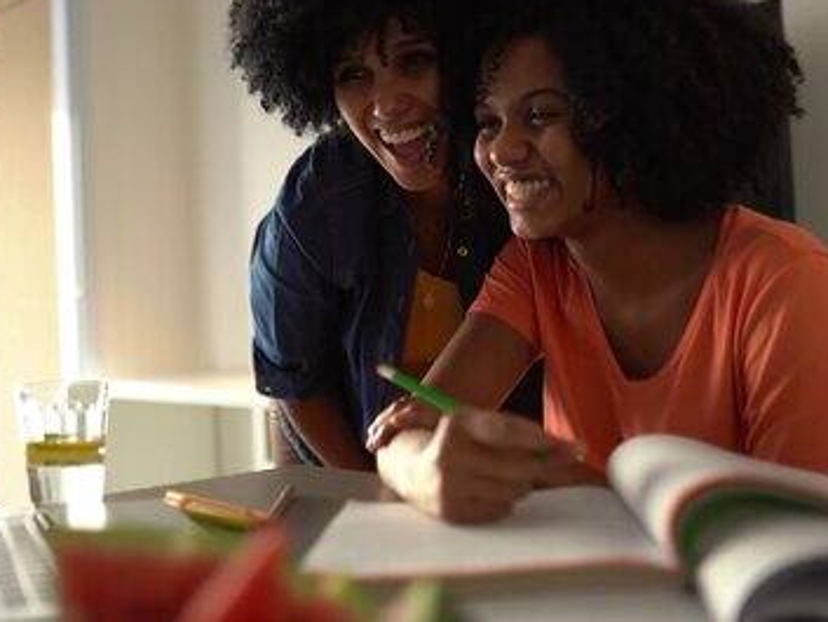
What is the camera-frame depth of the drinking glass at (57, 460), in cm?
94.5
